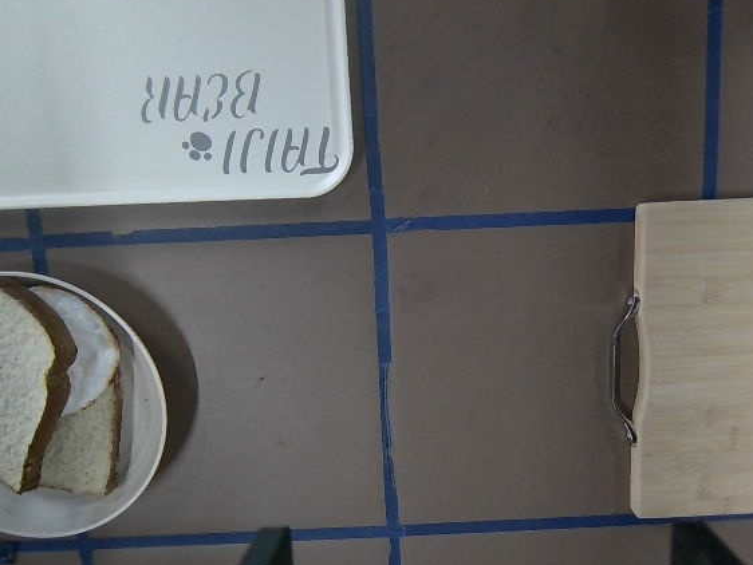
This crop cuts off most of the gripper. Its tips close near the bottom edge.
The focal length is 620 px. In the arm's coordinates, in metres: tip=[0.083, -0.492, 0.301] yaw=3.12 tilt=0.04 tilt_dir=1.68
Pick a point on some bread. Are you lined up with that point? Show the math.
Bread: pixel (36, 346)
Spot straight below the gripper: (446, 337)
Error right in the image: about -0.271 m
Error up in the image: about 0.009 m
Image right, in the arm's axes = (cos(yaw), sin(yaw)) = (cos(3.12), sin(3.12)) = (-1.000, 0.022)
Image up, in the arm's axes = (-sin(yaw), cos(yaw)) = (-0.022, -1.000)
Move = error right * image right + error up * image up = -0.271 * (-1.000, 0.022) + 0.009 * (-0.022, -1.000) = (0.271, -0.015) m
Goal = tip + move = (0.083, -0.492) + (0.271, -0.015) = (0.354, -0.507) m
Length of the move = sqrt(0.271^2 + (-0.015)^2) = 0.271 m
Lined up (within 0.02 m)? 0.271 >= 0.02, so no
